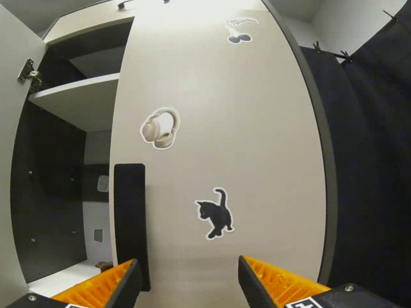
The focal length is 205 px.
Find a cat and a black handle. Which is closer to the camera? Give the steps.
Cat: at (215, 212), depth: about 21.1 cm
Black handle: at (130, 222), depth: about 19.1 cm
Comparison: 19.1 < 21.1
Closer: black handle
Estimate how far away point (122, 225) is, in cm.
19.1
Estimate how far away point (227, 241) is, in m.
0.204
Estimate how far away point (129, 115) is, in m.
0.241
